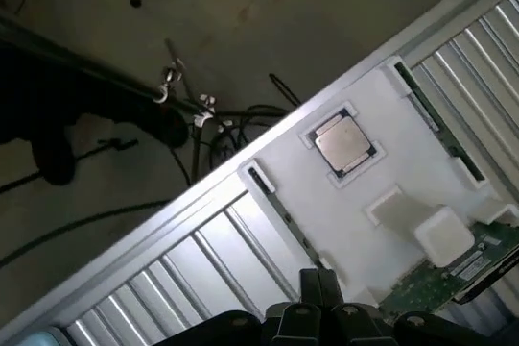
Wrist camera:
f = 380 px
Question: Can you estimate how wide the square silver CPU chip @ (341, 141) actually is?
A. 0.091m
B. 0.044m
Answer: B

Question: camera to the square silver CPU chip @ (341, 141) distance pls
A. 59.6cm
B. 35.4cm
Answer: B

